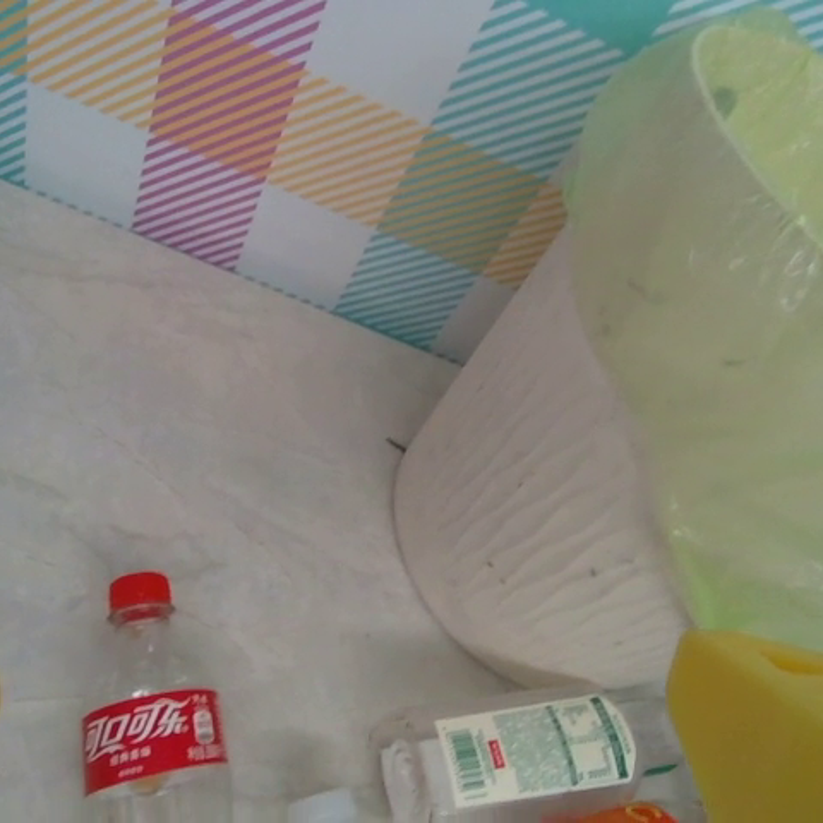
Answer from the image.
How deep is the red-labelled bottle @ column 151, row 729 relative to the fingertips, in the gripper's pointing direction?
12.5 cm
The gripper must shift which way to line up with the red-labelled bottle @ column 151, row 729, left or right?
left
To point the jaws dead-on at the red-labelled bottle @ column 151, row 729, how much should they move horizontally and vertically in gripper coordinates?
left 7.3 cm, down 16.8 cm
